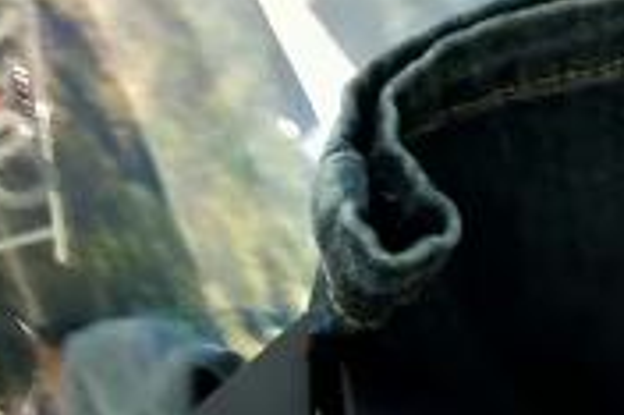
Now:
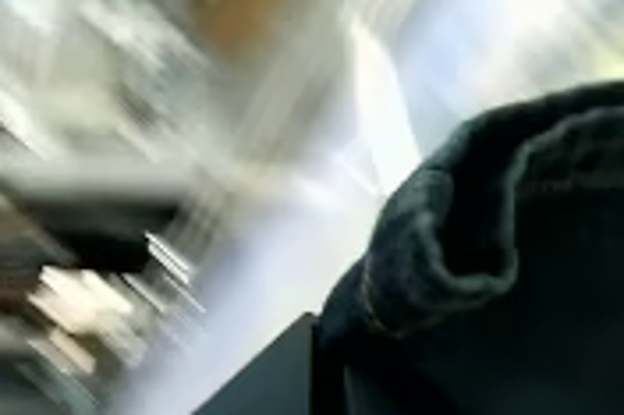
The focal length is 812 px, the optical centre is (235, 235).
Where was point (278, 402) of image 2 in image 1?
on the gripper
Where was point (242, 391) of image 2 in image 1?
on the gripper
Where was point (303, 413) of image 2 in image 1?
on the gripper
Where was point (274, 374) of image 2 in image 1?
on the gripper
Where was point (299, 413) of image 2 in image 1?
on the gripper
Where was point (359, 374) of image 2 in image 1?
on the gripper
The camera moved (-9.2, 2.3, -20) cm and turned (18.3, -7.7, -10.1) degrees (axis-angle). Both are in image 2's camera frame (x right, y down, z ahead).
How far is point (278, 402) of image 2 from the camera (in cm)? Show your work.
Same point in image 1: it moves with the camera, so can't triangulate
Estimated depth ≈ 12.1 cm
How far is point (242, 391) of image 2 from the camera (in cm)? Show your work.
Same point in image 1: it moves with the camera, so can't triangulate
Estimated depth ≈ 12.6 cm
